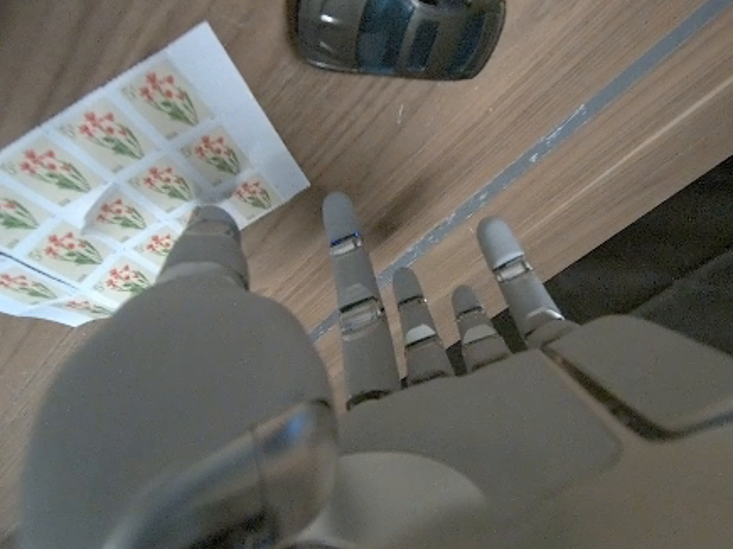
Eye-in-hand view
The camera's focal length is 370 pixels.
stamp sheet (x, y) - <115, 169>
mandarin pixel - not found
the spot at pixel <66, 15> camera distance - 101 mm
